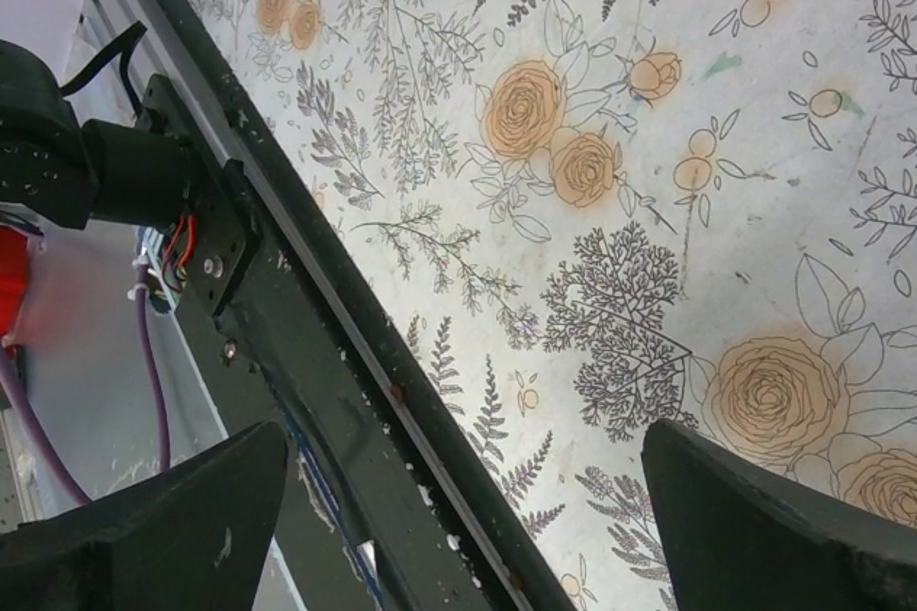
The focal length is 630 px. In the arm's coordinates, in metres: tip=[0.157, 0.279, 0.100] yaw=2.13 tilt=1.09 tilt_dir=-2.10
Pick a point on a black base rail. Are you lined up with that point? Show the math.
Black base rail: pixel (327, 394)
Where the gripper would land if lowered vertically: (647, 412)
Error right in the image: about -0.183 m
Error up in the image: about 0.004 m
Image right, in the arm's axes = (cos(yaw), sin(yaw)) = (cos(2.13), sin(2.13)) = (-0.531, 0.848)
Image up, in the arm's axes = (-sin(yaw), cos(yaw)) = (-0.848, -0.531)
Move = error right * image right + error up * image up = -0.183 * (-0.531, 0.848) + 0.004 * (-0.848, -0.531) = (0.094, -0.157) m
Target = tip + move = (0.157, 0.279) + (0.094, -0.157) = (0.251, 0.122) m
Length of the move = sqrt(0.094^2 + (-0.157)^2) = 0.183 m
Lined up (within 0.02 m)? 0.183 >= 0.02, so no
